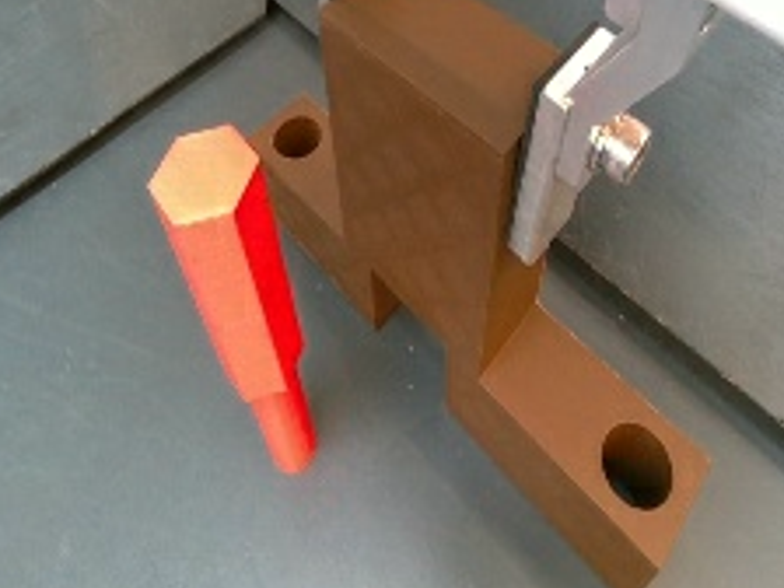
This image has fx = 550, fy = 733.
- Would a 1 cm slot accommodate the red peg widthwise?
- no
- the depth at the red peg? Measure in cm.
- 10.9 cm
